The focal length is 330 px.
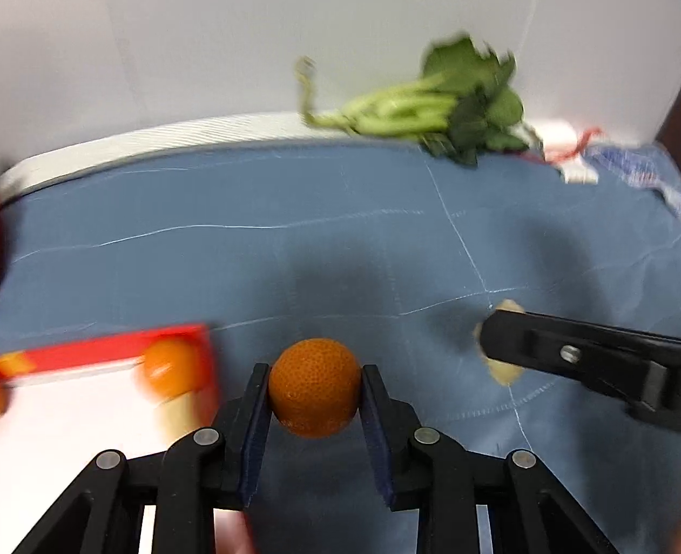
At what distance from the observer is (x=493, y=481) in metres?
0.063

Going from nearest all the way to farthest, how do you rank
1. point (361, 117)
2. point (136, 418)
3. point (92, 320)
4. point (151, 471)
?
1. point (151, 471)
2. point (136, 418)
3. point (92, 320)
4. point (361, 117)

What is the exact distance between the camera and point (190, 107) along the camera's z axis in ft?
0.877

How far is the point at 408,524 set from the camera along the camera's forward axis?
0.429 ft

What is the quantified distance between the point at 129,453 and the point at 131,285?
0.105m

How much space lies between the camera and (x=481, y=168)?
0.909ft

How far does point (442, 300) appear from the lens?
0.665ft

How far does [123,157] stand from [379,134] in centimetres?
23.2

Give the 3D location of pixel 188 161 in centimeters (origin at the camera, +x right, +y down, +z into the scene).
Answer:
(-12.4, -9.7, 24.2)

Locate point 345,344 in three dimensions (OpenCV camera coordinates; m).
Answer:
(0.003, 0.037, 0.182)

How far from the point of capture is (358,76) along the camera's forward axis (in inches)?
10.85

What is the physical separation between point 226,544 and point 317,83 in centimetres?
35.1

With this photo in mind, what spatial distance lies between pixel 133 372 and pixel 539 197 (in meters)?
0.346

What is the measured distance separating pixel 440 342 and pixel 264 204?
14.9 centimetres

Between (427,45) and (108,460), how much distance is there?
1.177 feet

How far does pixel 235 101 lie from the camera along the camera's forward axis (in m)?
0.274

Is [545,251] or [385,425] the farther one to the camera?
[545,251]

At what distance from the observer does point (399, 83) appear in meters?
0.287

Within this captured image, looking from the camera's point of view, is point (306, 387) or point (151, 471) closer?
point (151, 471)

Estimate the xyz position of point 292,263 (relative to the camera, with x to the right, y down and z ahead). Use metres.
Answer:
(-0.030, -0.008, 0.204)

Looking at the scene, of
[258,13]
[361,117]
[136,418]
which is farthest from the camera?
[361,117]

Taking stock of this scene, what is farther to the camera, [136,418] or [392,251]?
[392,251]

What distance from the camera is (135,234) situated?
20.0 centimetres
